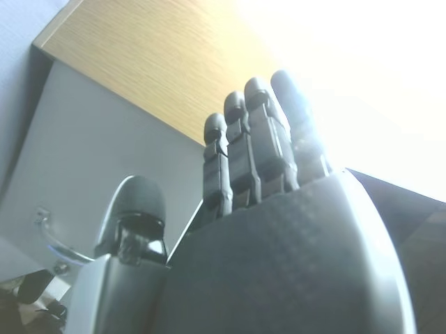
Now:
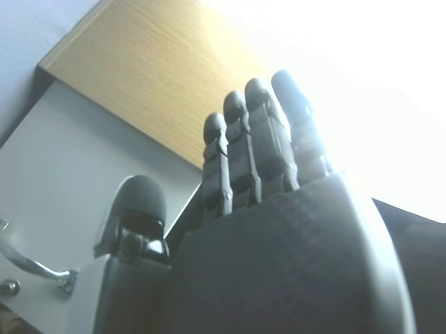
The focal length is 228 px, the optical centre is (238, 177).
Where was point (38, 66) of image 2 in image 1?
[33, 44]
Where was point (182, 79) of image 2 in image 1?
[194, 52]
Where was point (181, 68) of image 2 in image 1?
[192, 39]
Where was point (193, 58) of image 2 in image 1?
[205, 27]
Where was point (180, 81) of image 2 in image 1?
[191, 54]
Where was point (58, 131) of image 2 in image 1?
[59, 118]
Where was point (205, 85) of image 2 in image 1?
[220, 58]
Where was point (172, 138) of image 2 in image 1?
[185, 121]
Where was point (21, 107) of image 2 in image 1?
[18, 92]
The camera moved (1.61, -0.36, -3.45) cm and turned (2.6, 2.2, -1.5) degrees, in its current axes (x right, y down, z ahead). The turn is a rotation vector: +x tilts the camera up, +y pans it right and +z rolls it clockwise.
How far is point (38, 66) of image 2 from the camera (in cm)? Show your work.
Same point in image 1: (33, 44)
Lens distortion: too large to triangulate
Depth by eye ≈ 28.6 cm
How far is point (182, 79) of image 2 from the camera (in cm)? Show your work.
Same point in image 1: (194, 52)
Lens distortion: small
With the camera's turn undone = (194, 52) rotated by (-2.6, -2.2, 1.5) degrees = (189, 63)
Disparity in y = 63 - 79 = -16 px
Pixels from centre = 63 - 177 = -114 px
Depth = (focal length · move down - pixels from centre · move ahead) / disparity = (228 · (-0.36) - (-114) · (-3.45)) / (-16) = (-82.08 - 393.3) / (-16) = -475.38 / (-16) = 29.7 cm
